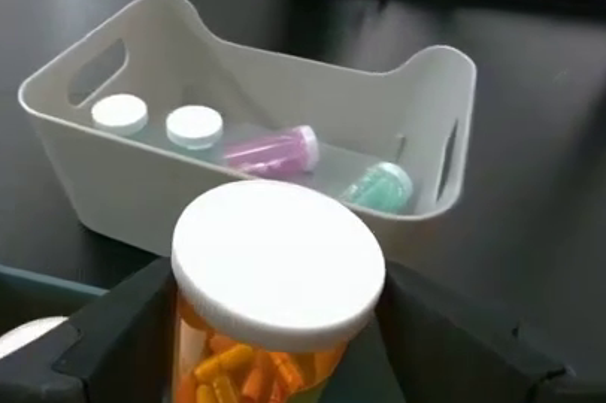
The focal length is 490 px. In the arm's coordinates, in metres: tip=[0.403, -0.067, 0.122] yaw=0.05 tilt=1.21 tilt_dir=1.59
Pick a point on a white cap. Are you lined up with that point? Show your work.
White cap: pixel (273, 269)
Where the gripper would land if lowered vertically: (278, 279)
Gap right in the image ≈ -0.004 m
Gap up in the image ≈ -0.010 m (measured in the arm's xy plane; from this camera angle, the point appears above the landing spot)
Image right, in the arm's axes = (cos(yaw), sin(yaw)) = (cos(0.05), sin(0.05)) = (0.999, 0.050)
Image up, in the arm's axes = (-sin(yaw), cos(yaw)) = (-0.050, 0.999)
Move = gap right × image right + gap up × image up = -0.004 × (0.999, 0.050) + (-0.010) × (-0.050, 0.999) = (-0.003, -0.010) m
Target = tip + move = (0.403, -0.067) + (-0.003, -0.010) = (0.400, -0.077) m
Length of the move = √((-0.003)² + (-0.010)²) = 0.010 m
Lined up (within 0.02 m)? 0.010 < 0.02, so yes
